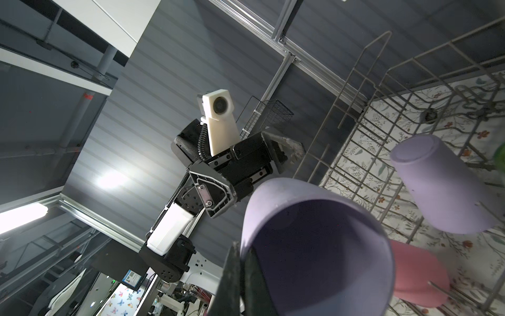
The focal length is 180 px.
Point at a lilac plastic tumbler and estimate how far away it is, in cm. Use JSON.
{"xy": [311, 261], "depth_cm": 12.4}
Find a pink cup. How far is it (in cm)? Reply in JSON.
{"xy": [419, 268], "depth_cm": 24.1}
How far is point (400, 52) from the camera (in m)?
0.500
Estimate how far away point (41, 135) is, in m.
2.083
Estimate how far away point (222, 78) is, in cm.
75.4
